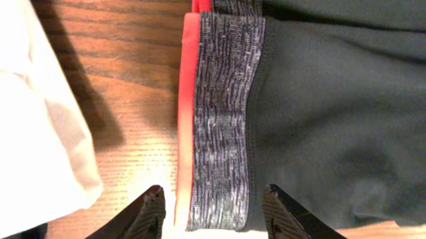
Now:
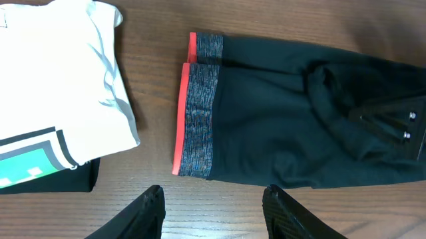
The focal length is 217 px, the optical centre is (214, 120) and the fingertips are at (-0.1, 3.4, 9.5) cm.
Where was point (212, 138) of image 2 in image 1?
[247, 172]
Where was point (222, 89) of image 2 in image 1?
[268, 66]
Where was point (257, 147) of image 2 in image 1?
[324, 174]
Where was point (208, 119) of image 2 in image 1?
[239, 131]
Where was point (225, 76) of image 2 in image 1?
[276, 41]
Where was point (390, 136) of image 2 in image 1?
out of view
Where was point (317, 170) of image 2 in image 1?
[416, 203]
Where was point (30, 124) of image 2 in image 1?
out of view
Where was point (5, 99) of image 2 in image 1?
out of view
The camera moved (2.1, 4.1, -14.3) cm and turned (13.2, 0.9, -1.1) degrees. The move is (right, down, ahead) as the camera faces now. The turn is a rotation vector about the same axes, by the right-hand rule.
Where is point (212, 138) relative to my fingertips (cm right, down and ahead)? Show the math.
Match in image 1: (247, 172)
Lens distortion: small
Without the rotation = (247, 172) rotated by (-13.2, -0.9, 1.1) degrees = (245, 229)
Disparity in y = 229 - 138 = 91 px
Pixels from centre = 229 - 120 = 109 px
Depth = (focal length * move down - pixels from centre * move ahead) / disparity = (217 * 4.1 - 109 * (-14.3)) / 91 = (889.7 - (-1558.7)) / 91 = 2448.4 / 91 = 26.9 cm
Right of the camera = (x - centre x) * depth / focal length = (212 - 214) * 26.9 / 217 = -0.2 cm
Down from the camera = (y - centre y) * depth / focal length = (138 - 120) * 26.9 / 217 = 2.2 cm
Offset = (right, down, depth) - fingertips = (-0.2, 2.2, 26.9) - (-0.1, 3.4, 9.5) = (-0.1, -1.2, 17.4) cm
Between the fingers? no
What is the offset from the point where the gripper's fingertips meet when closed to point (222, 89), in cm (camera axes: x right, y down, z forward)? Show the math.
Match in image 1: (268, 66)
Lens distortion: small
Without the rotation = (268, 66) rotated by (-13.2, -0.9, 1.1) degrees = (263, 118)
Disparity in x = 263 - 222 = 41 px
Pixels from centre = 263 - 214 = 49 px
Depth = (focal length * move right - pixels from centre * move ahead) / disparity = (217 * 2.1 - 49 * (-14.3)) / 41 = (455.7 - (-700.7)) / 41 = 1156.4 / 41 = 28.2 cm
Right of the camera = (x - centre x) * depth / focal length = (222 - 214) * 28.2 / 217 = 1.0 cm
Down from the camera = (y - centre y) * depth / focal length = (89 - 120) * 28.2 / 217 = -4.0 cm
Offset = (right, down, depth) - fingertips = (1.0, -4.0, 28.2) - (-0.1, 3.4, 9.5) = (1.1, -7.4, 18.7) cm
Between the fingers? no
